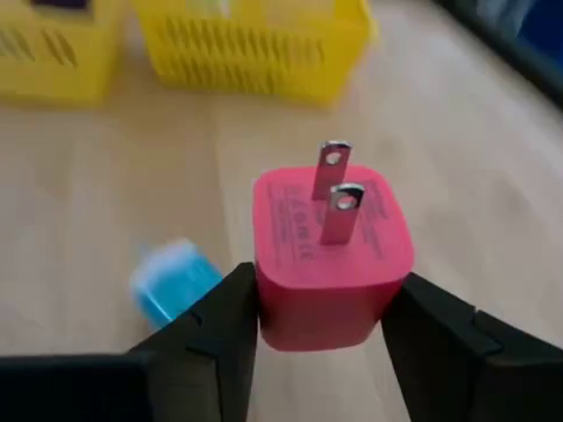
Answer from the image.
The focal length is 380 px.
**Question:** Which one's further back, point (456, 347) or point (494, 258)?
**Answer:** point (494, 258)

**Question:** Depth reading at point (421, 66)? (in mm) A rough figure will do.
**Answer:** 343mm

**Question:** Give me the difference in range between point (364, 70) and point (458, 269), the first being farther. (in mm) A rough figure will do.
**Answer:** 129mm

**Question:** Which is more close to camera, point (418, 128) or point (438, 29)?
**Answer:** point (418, 128)

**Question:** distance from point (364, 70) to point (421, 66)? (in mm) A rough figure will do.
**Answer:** 65mm

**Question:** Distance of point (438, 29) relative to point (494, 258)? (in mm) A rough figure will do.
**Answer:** 321mm

